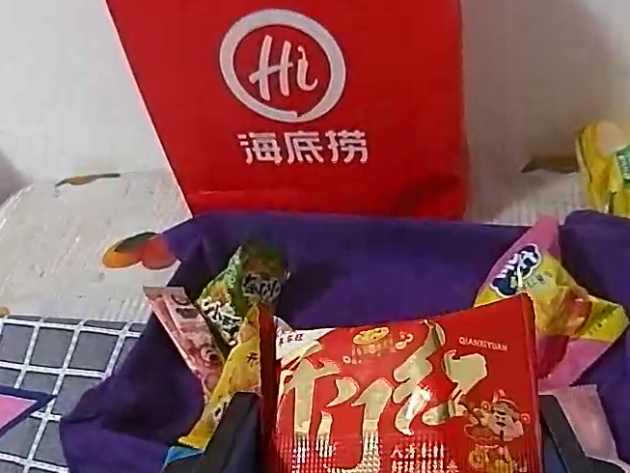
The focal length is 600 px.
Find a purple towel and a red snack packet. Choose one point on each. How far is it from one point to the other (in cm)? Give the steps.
Purple towel: pixel (353, 267), depth ≈ 43.4 cm
Red snack packet: pixel (401, 437), depth ≈ 9.8 cm
Offset across the image ≈ 3.9 cm
Depth offset = 43.4 - 9.8 = 33.6 cm
Distance = √(offset across the image² + depth offset²) = √(3.9² + 33.6²) = 33.8 cm
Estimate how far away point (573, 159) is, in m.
0.53
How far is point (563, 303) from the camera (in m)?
0.33
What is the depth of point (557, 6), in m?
0.44
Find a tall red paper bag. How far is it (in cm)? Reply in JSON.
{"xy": [288, 24], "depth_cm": 34.1}
